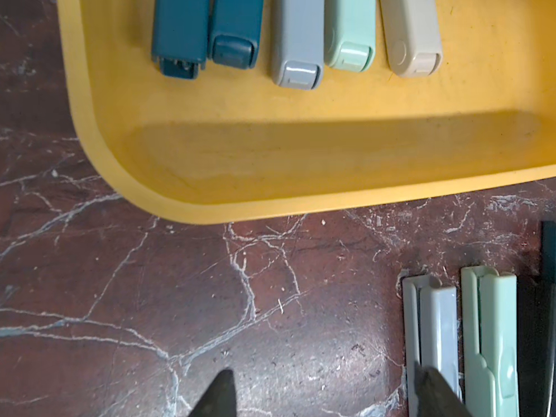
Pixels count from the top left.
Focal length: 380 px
To line the gripper up with the yellow plastic toolbox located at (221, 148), it needs to move 2.5 inches to the left.
From the viewpoint of this photo, the yellow plastic toolbox is 9.1 inches away.
